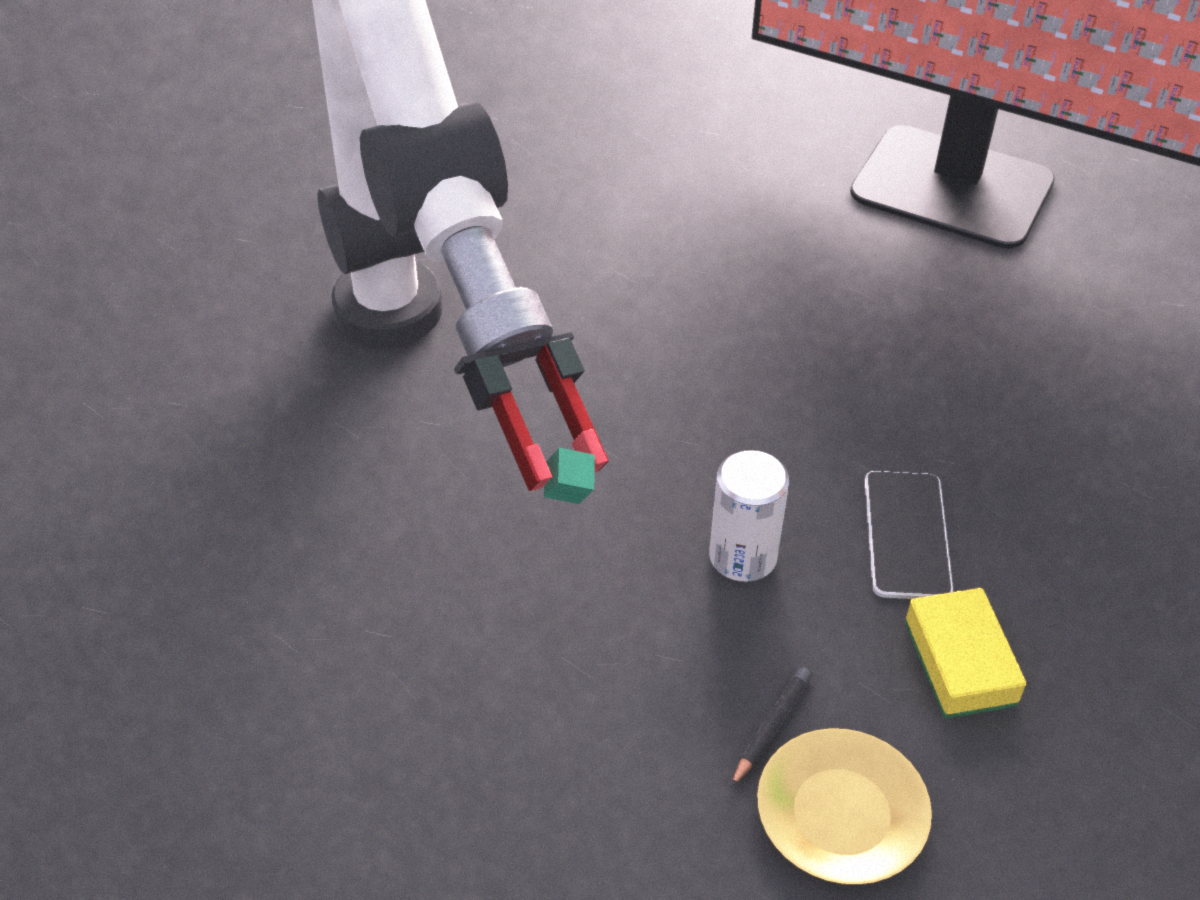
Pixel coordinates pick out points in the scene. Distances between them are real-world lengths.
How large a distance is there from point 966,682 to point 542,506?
44.6 centimetres

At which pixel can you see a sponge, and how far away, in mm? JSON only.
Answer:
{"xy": [964, 653], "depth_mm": 1339}

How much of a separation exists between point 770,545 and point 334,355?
1.791 ft

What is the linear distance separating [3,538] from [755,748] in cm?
75.8

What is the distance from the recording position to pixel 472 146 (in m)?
1.242

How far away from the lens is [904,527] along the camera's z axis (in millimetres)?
1473

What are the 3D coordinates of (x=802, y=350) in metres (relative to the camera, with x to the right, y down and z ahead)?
(0.224, -0.110, 1.652)

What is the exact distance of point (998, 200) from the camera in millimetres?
1817

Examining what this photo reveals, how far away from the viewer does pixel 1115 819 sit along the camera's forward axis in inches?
49.99

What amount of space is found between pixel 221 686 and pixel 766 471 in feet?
1.743

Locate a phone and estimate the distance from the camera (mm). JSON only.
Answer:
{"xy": [907, 535], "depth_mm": 1466}

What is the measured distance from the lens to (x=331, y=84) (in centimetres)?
142.7

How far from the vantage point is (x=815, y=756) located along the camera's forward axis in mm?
1296

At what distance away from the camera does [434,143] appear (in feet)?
4.052

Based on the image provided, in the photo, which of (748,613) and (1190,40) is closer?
(748,613)

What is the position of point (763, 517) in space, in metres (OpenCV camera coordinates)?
(0.149, 0.061, 1.362)

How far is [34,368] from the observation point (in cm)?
162.3

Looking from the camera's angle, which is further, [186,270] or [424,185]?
[186,270]

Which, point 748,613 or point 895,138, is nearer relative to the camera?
point 748,613
